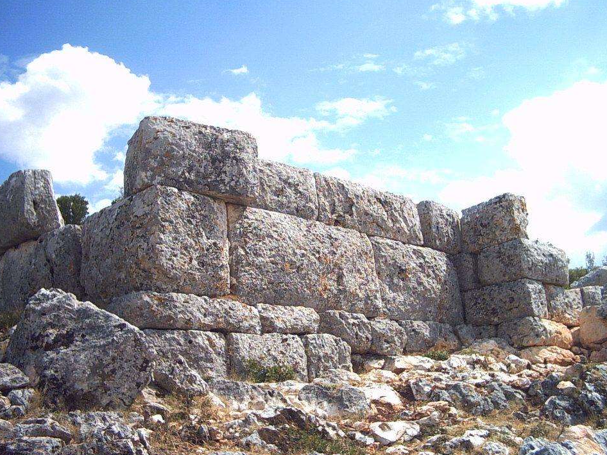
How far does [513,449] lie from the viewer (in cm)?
592

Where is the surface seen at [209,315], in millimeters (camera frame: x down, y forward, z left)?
(967, 7593, 1030)

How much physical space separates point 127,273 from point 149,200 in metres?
0.83

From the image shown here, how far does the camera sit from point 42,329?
6.10 metres

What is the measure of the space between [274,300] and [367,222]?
7.82ft

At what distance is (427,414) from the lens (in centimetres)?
693

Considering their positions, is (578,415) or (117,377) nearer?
(117,377)

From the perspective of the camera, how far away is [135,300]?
7.21m

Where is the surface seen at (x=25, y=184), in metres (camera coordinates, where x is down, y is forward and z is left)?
(-0.53, 8.60, 3.43)

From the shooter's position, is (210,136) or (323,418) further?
(210,136)

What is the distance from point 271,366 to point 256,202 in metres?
2.11

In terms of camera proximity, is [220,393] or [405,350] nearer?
[220,393]

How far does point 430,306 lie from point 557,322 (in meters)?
2.33

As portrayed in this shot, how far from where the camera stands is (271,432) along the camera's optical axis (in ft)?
18.8

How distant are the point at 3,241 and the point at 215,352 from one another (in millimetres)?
3513

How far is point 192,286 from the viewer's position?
7678 mm

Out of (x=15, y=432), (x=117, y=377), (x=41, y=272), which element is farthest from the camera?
(x=41, y=272)

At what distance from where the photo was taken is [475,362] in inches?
371

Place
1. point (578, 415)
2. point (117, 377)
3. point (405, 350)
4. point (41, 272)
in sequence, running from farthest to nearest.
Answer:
1. point (405, 350)
2. point (41, 272)
3. point (578, 415)
4. point (117, 377)

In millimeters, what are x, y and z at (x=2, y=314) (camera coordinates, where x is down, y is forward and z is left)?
(1001, 8003, 3460)

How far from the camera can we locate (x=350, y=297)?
9.51 metres

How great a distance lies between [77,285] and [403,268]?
4.80 meters

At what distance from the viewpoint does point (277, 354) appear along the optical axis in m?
7.99
